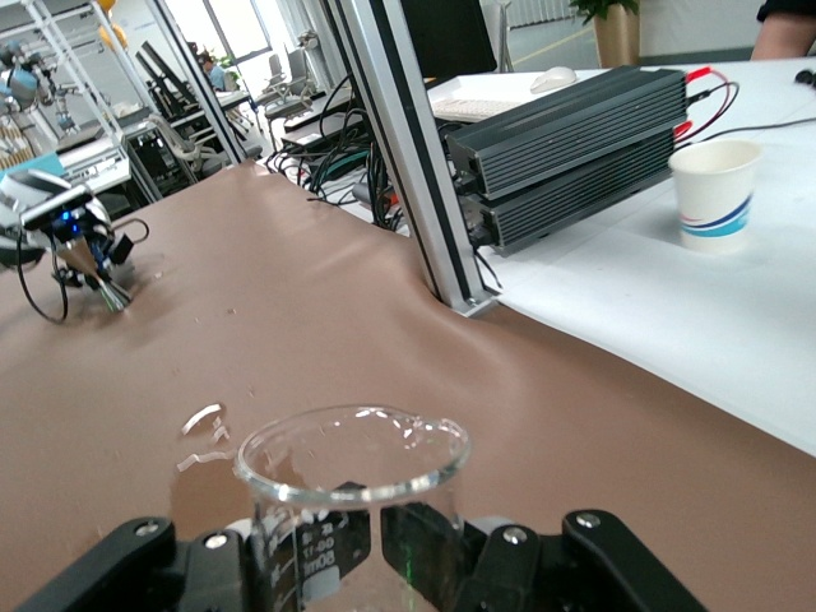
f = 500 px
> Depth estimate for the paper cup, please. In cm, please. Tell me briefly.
42 cm.
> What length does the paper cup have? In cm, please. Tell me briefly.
Around 10 cm, longest side.
